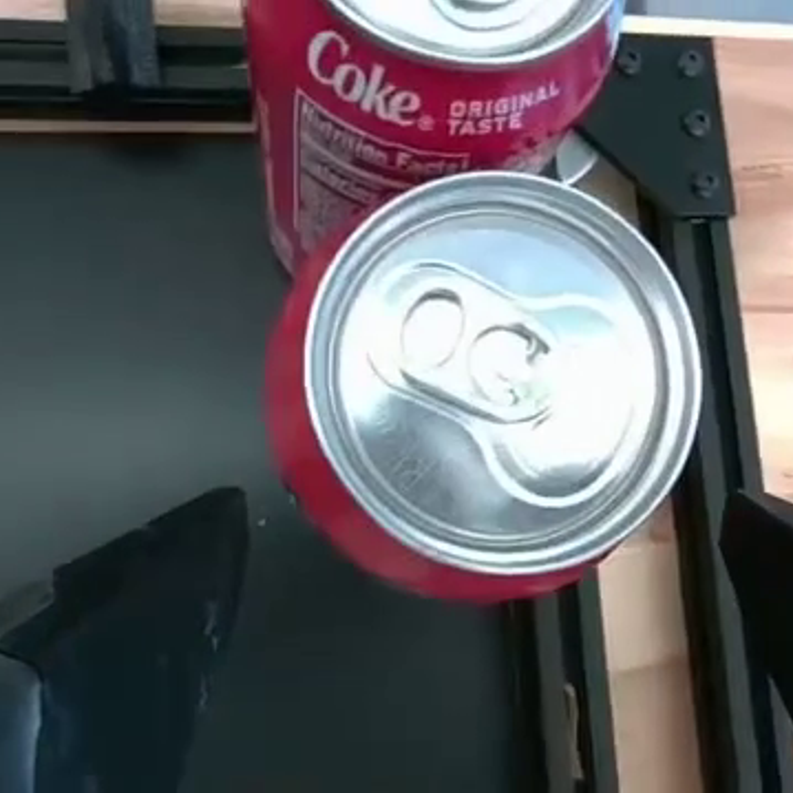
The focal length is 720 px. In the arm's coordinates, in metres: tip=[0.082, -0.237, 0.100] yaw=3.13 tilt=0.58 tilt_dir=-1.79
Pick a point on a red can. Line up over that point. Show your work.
Red can: pixel (478, 396)
Going straight down, the gripper lands at: (484, 519)
Error right in the image: about -0.003 m
Error up in the image: about 0.017 m
Image right, in the arm's axes = (cos(yaw), sin(yaw)) = (cos(3.13), sin(3.13)) = (-1.000, 0.012)
Image up, in the arm's axes = (-sin(yaw), cos(yaw)) = (-0.012, -1.000)
Move = error right * image right + error up * image up = -0.003 * (-1.000, 0.012) + 0.017 * (-0.012, -1.000) = (0.003, -0.017) m
Goal = tip + move = (0.082, -0.237) + (0.003, -0.017) = (0.085, -0.254) m
Distance to move = sqrt(0.003^2 + (-0.017)^2) = 0.017 m
Lined up already (within 0.02 m)? 0.017 < 0.02, so yes
